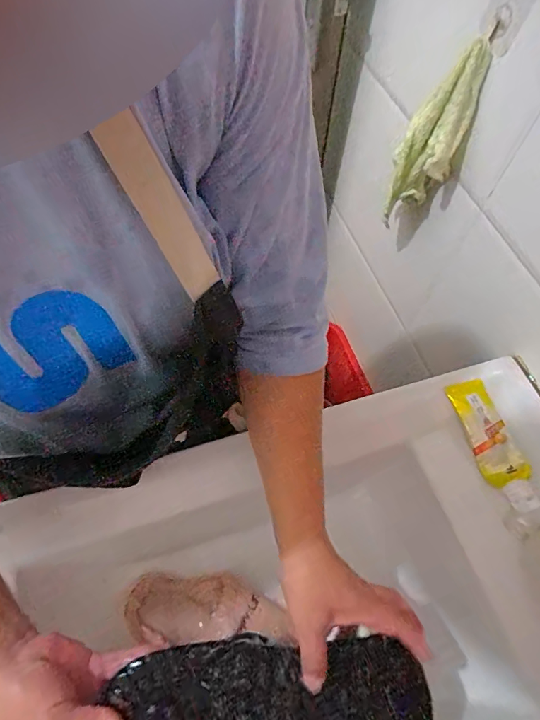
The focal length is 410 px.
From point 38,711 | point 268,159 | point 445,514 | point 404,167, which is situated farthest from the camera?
point 404,167

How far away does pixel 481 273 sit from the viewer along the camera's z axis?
1.910ft

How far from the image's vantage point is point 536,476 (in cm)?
46.4

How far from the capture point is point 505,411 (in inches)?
20.16

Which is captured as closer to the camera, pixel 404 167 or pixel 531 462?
pixel 531 462

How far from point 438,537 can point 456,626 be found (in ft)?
0.307

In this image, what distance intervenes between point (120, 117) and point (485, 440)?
0.491 meters

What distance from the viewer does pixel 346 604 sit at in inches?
13.42

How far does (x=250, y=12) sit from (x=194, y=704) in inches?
18.06

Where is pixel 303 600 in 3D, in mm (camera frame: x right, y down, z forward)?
(28, 202, 344)

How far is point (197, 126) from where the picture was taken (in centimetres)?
20.1

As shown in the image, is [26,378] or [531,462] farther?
[531,462]

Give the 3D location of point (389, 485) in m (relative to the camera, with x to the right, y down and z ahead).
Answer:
(0.150, 0.158, 0.516)

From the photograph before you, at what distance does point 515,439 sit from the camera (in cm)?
49.1

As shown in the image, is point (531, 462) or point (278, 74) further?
point (531, 462)

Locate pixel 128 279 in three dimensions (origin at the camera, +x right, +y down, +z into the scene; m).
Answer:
(-0.078, -0.044, 0.224)

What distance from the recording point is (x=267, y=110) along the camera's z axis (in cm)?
21.7

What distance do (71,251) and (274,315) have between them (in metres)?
0.152

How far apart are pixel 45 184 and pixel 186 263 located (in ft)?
0.229

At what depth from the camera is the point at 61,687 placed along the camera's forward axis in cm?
30.7

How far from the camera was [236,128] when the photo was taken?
8.36 inches

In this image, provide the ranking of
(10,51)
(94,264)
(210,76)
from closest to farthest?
1. (10,51)
2. (210,76)
3. (94,264)

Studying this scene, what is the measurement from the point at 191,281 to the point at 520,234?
459 millimetres
